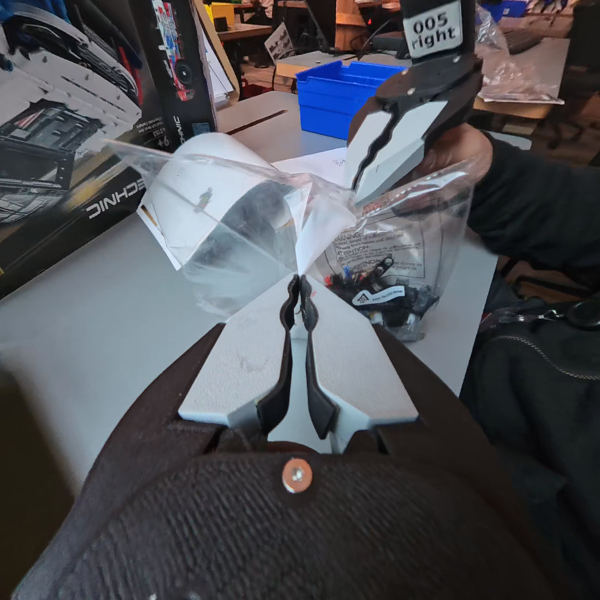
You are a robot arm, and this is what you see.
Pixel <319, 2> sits 0.827 m from the camera.
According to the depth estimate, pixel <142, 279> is 0.291 m from the camera.
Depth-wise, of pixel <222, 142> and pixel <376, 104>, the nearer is pixel <376, 104>.
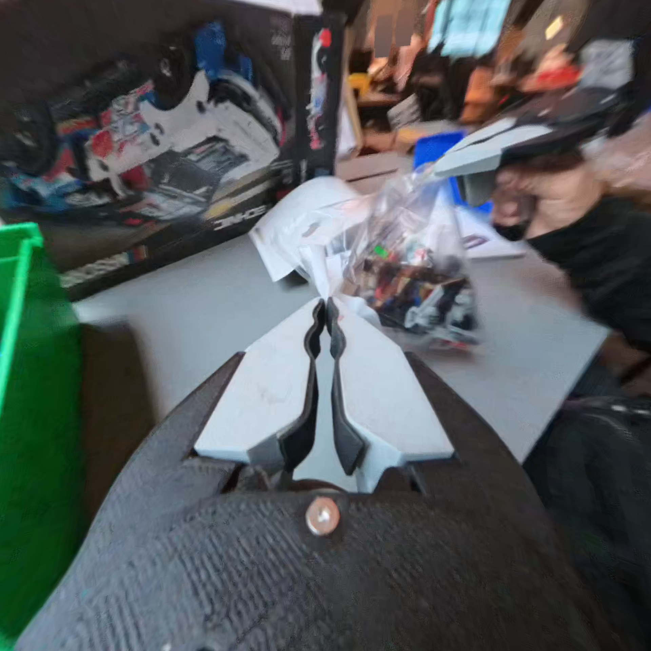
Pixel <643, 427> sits 0.222 m from the camera.
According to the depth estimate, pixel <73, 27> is 0.227 m from the camera.
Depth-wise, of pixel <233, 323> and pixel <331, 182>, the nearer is pixel <233, 323>.
